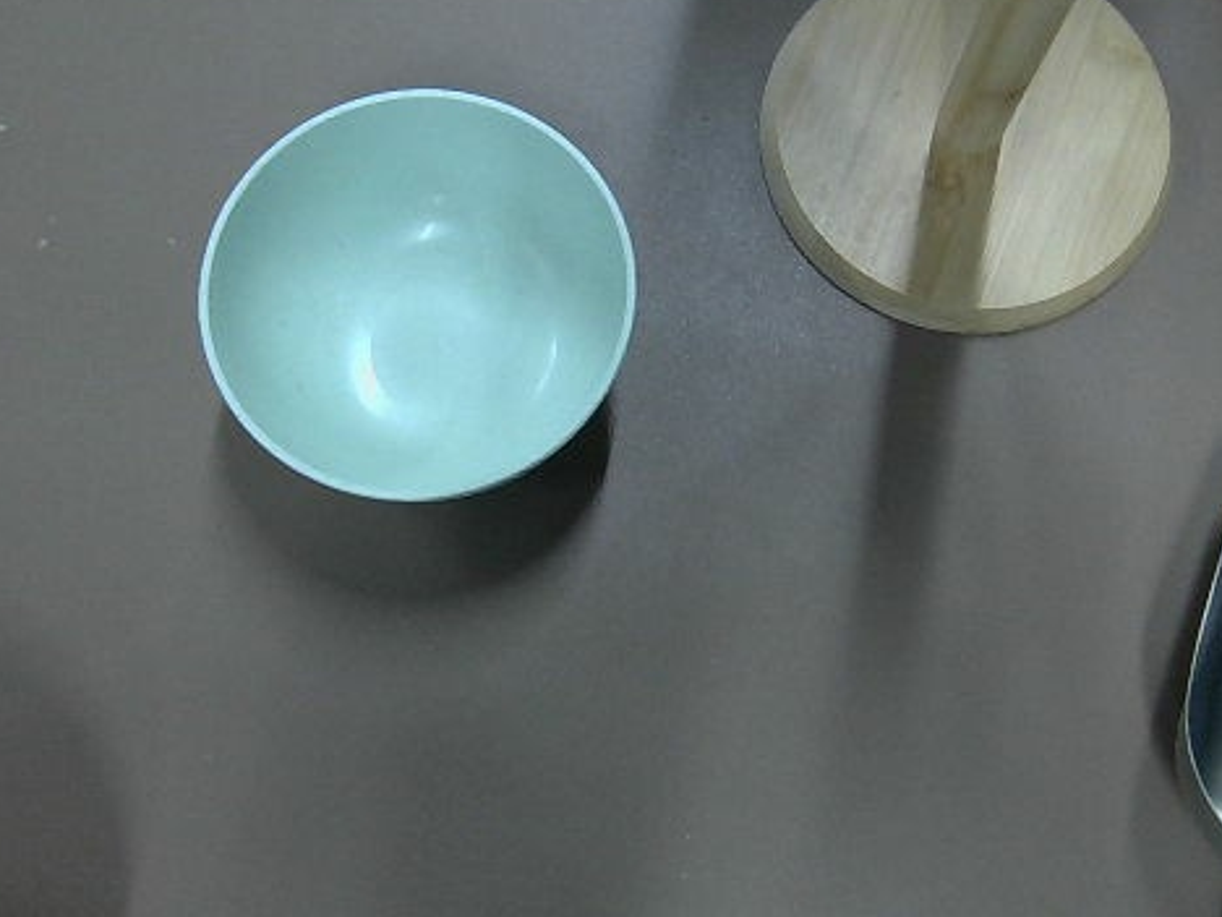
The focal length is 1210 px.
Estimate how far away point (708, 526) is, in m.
0.414
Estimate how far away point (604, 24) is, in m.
0.455
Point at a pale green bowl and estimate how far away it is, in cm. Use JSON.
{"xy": [416, 291], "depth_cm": 42.1}
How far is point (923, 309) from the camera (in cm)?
42.5
